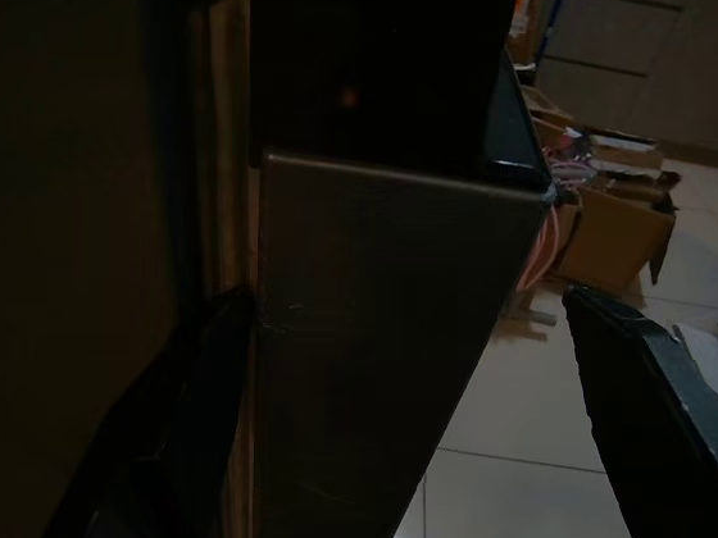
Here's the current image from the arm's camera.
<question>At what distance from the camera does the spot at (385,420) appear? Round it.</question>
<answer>13 centimeters</answer>
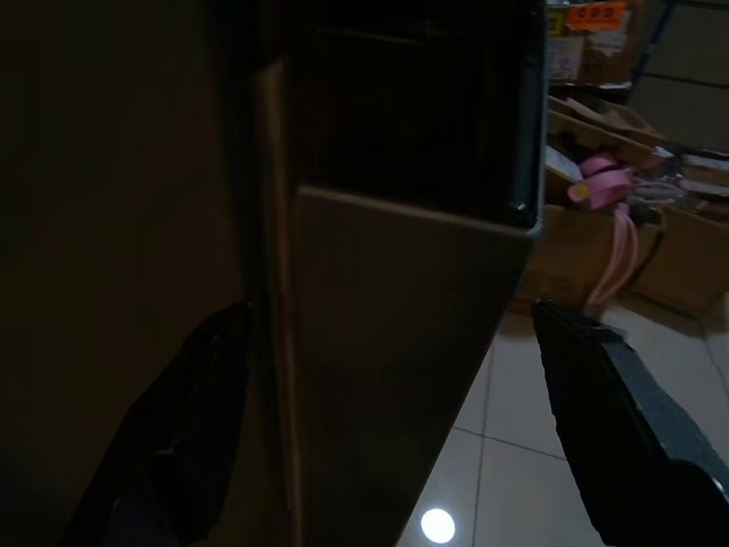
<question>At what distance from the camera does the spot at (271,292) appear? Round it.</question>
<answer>12 centimeters</answer>
